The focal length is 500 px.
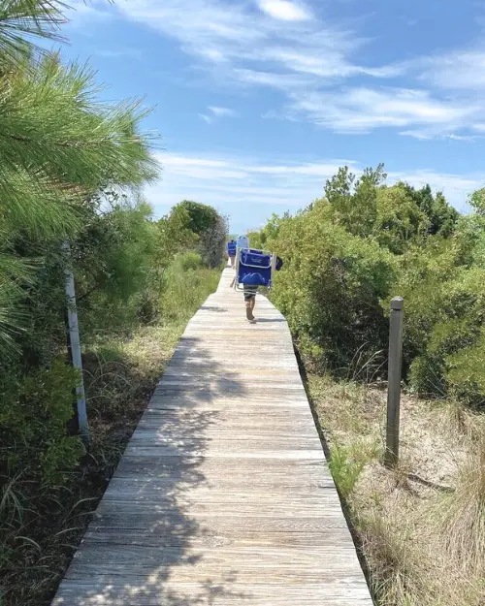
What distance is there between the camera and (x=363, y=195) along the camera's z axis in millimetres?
11203

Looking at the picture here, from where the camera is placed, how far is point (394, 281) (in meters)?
6.47

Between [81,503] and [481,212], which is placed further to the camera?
[481,212]

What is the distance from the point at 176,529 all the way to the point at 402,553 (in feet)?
4.15

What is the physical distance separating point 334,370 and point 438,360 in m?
1.44

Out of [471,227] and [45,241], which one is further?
[471,227]

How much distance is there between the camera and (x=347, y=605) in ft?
6.57

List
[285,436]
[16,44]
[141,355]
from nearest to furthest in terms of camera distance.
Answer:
[16,44] < [285,436] < [141,355]

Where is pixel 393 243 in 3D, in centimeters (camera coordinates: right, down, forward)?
(327, -128, 1077)

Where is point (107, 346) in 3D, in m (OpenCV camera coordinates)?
(-1.64, 0.53, 6.02)

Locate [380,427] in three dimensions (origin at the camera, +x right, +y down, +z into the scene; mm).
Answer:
(1290, 1159, 4641)

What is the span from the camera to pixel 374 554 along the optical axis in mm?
2709

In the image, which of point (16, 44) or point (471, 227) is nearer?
point (16, 44)

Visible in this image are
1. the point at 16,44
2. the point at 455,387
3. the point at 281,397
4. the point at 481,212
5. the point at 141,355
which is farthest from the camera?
the point at 481,212

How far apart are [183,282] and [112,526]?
1024cm

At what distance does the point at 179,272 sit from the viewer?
13789 mm

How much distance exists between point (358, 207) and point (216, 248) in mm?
15222

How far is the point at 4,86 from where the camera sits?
1861mm

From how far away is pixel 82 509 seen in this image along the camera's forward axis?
3059mm

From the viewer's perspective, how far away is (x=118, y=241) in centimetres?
427

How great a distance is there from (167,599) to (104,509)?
0.77 m

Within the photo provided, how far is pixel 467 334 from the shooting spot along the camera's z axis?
547 cm

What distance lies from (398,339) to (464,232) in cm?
939
